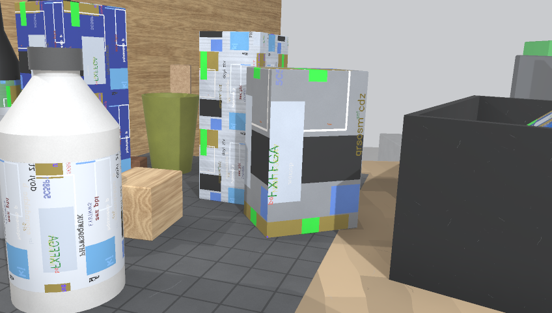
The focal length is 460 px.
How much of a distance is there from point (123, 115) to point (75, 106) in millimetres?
234

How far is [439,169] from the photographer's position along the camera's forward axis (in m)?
0.306

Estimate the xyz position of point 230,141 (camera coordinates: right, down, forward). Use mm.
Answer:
(-47, -16, 485)

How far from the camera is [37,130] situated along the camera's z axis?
0.840 feet

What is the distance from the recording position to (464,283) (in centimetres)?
30.9

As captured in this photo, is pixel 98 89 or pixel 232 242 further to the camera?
pixel 98 89

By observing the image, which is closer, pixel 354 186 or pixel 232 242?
pixel 232 242

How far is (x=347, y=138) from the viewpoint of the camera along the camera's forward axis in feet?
1.357

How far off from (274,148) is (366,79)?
10.2cm

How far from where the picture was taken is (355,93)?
407 millimetres

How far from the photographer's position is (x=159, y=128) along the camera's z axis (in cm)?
58.7

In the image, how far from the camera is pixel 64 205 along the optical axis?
0.873ft

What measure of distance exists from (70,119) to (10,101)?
40.0cm

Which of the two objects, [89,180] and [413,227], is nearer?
[89,180]

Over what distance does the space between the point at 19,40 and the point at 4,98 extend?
158 mm

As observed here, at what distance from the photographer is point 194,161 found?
688 millimetres

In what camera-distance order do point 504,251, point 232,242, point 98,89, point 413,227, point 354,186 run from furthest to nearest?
point 98,89
point 354,186
point 232,242
point 413,227
point 504,251

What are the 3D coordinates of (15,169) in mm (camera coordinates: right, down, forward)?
(-146, 7, 260)

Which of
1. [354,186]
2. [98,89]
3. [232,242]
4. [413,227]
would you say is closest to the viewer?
[413,227]

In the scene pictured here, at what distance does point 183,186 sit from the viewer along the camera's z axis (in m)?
0.558

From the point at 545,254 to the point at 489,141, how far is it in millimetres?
76

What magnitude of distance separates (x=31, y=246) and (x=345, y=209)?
26.0 cm

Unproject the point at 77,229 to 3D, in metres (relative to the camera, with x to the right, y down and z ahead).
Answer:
(-0.116, 0.043, 0.272)
